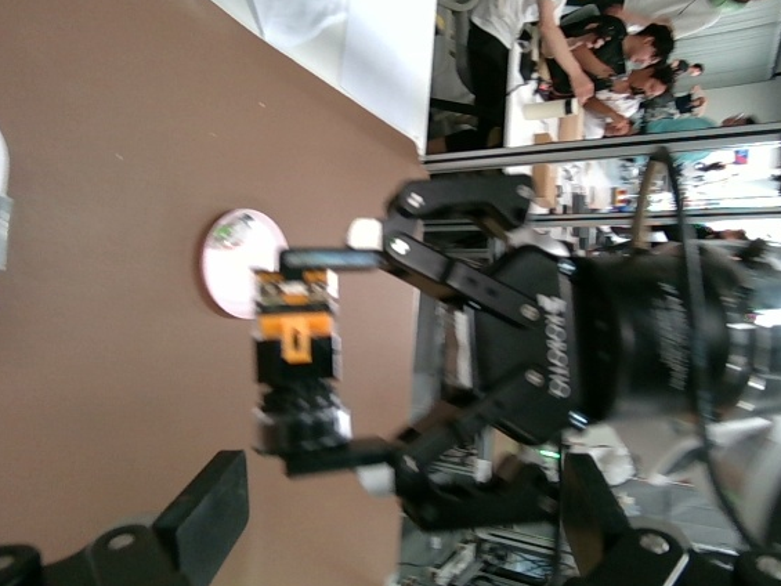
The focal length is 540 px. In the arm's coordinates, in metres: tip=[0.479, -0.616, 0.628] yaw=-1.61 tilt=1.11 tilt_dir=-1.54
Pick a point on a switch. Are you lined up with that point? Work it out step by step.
Switch: pixel (296, 357)
Going straight down, the gripper lands at: (305, 463)
Error right in the picture ≈ 0.000 m
Error up in the picture ≈ 0.036 m
Picture right, in the arm's axes = (cos(yaw), sin(yaw)) = (cos(-1.61), sin(-1.61)) = (-0.039, -0.999)
Picture up, in the arm's axes = (-sin(yaw), cos(yaw)) = (0.999, -0.039)
Move = error right × picture right + error up × picture up = 0.000 × (-0.039, -0.999) + 0.036 × (0.999, -0.039) = (0.036, -0.001) m
Target = tip + move = (0.479, -0.616) + (0.036, -0.001) = (0.515, -0.617) m
Distance to move = √(0.036² + (-0.001)²) = 0.036 m
Lined up (within 0.02 m)? 0.036 ≥ 0.02, so no
